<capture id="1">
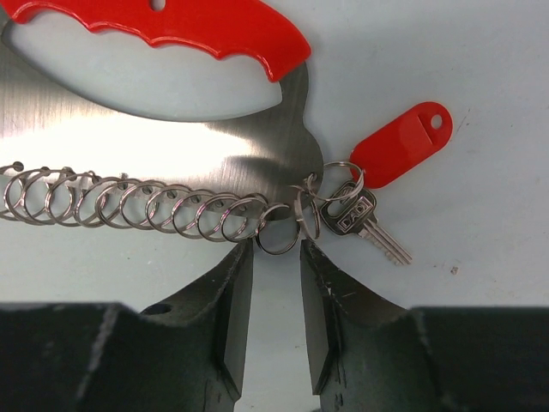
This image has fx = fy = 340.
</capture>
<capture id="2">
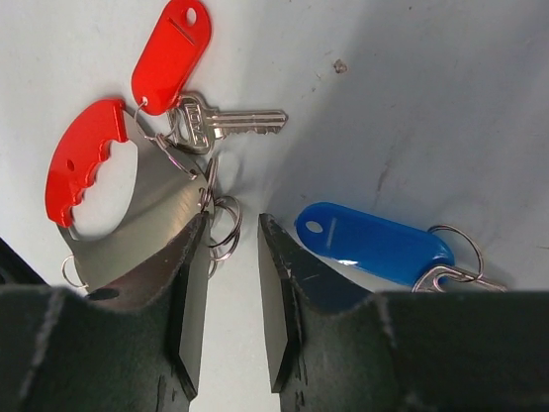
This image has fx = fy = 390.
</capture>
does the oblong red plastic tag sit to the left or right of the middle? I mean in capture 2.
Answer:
left
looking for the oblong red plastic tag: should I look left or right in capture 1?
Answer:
right
